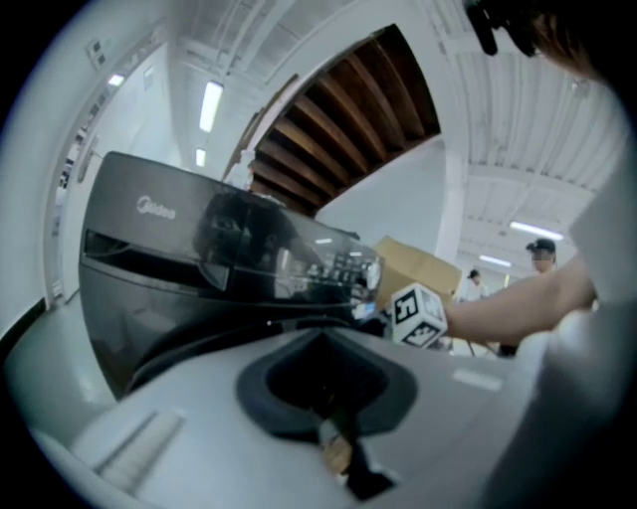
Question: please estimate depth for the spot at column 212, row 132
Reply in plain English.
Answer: The z-distance from the camera to the spot at column 212, row 132 is 1884mm.

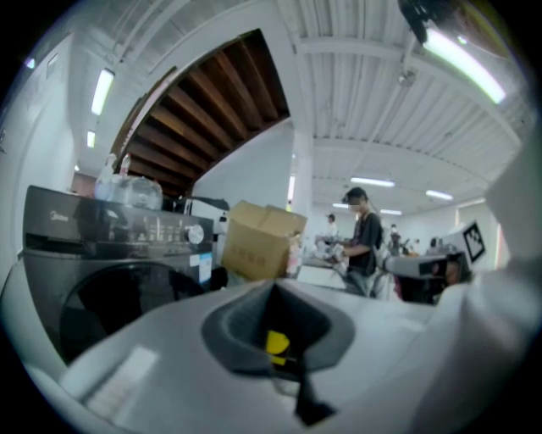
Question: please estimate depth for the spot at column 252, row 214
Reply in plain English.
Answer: The z-distance from the camera to the spot at column 252, row 214 is 1019mm.

